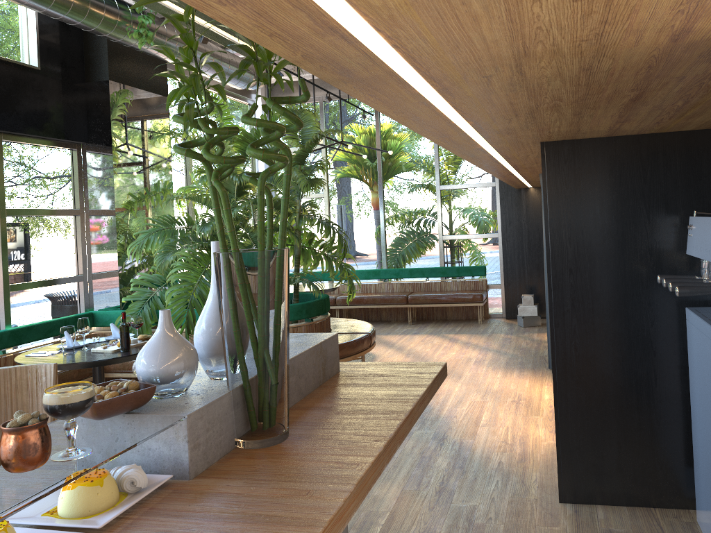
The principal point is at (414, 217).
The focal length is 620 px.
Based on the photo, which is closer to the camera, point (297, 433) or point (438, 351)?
point (297, 433)

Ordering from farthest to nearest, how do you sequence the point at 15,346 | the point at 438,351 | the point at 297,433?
the point at 438,351, the point at 15,346, the point at 297,433

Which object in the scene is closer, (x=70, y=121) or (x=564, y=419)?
(x=564, y=419)

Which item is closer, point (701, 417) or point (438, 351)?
point (701, 417)

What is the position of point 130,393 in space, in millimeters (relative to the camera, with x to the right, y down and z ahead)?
(-664, 412, 1443)

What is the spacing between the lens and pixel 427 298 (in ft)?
30.9

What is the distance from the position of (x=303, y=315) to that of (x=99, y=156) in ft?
9.15

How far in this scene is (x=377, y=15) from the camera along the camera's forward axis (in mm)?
1192

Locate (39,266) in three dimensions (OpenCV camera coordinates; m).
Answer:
(-3.69, 0.48, 6.07)

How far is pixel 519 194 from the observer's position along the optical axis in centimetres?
954

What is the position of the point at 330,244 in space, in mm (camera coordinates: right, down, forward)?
(-917, 299, 6724)

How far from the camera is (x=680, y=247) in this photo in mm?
3297

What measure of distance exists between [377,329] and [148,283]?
383cm

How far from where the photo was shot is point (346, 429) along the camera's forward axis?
173 centimetres

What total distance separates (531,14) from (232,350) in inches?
43.3

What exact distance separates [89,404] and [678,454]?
3.07 metres

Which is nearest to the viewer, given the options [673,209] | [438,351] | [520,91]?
[520,91]

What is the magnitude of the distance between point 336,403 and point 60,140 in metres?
5.65

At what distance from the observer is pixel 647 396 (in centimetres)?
334

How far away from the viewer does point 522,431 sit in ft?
15.2

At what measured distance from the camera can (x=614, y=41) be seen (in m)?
1.46

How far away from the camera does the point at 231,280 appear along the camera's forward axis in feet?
5.22

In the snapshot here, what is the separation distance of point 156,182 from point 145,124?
67 centimetres
